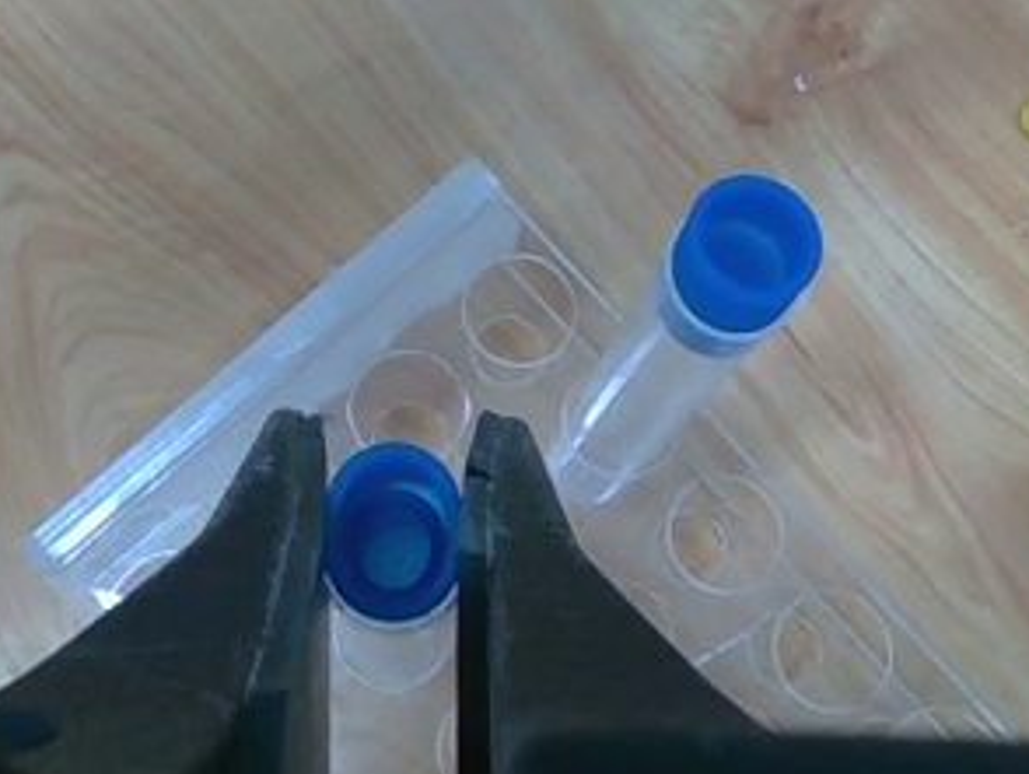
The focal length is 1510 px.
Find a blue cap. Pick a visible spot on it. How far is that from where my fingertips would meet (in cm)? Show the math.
Where the fingertips would meet: pixel (412, 459), depth ≈ 14.9 cm
Blue cap: pixel (390, 506), depth ≈ 12.8 cm
Forward = object depth − fingertip depth = 12.8 − 14.9 = -2.1 cm
Right of the fingertips ≈ -0.1 cm
Down from the fingertips ≈ 0.1 cm
Straight-line distance = √(forward² + right² + down²) = √((-2.1)² + (-0.1)² + 0.1²) = 2.1 cm
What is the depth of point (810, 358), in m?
0.225
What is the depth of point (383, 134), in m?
0.233
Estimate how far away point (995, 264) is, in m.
0.230
